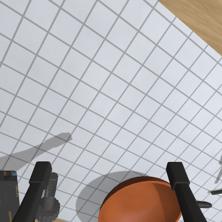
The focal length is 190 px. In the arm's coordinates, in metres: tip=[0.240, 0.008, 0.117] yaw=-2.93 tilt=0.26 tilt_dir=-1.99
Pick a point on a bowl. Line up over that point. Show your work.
Bowl: pixel (141, 202)
Spot straight below the gripper: (96, 116)
Gap right in the picture ≈ 0.056 m
Gap up in the picture ≈ -0.131 m
Picture right, in the arm's axes = (cos(yaw), sin(yaw)) = (cos(-2.93), sin(-2.93)) = (-0.978, -0.210)
Picture up, in the arm's axes = (-sin(yaw), cos(yaw)) = (0.210, -0.978)
Move = gap right × picture right + gap up × picture up = 0.056 × (-0.978, -0.210) + (-0.131) × (0.210, -0.978) = (-0.082, 0.116) m
Target = tip + move = (0.240, 0.008) + (-0.082, 0.116) = (0.158, 0.124) m
Length of the move = √((-0.082)² + 0.116²) = 0.142 m
Lined up already (within 0.02 m)? 0.142 ≥ 0.02, so no
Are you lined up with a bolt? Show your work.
Bolt: pixel (48, 205)
Spot straight below the gripper: (96, 116)
Gap right in the picture ≈ -0.060 m
Gap up in the picture ≈ -0.098 m
Picture right, in the arm's axes = (cos(yaw), sin(yaw)) = (cos(-2.93), sin(-2.93)) = (-0.978, -0.210)
Picture up, in the arm's axes = (-sin(yaw), cos(yaw)) = (0.210, -0.978)
Move = gap right × picture right + gap up × picture up = -0.060 × (-0.978, -0.210) + (-0.098) × (0.210, -0.978) = (0.038, 0.108) m
Target = tip + move = (0.240, 0.008) + (0.038, 0.108) = (0.278, 0.116) m
Length of the move = √(0.038² + 0.108²) = 0.114 m
Lined up (within 0.02 m)? 0.114 ≥ 0.02, so no
